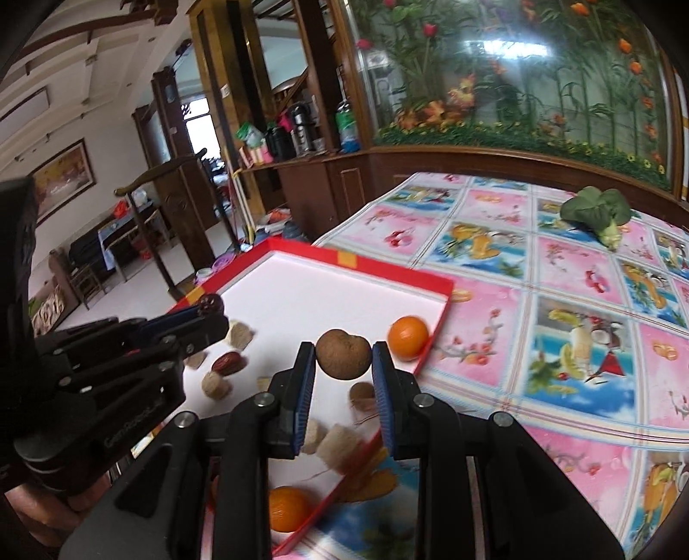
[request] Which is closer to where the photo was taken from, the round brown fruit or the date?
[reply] The round brown fruit.
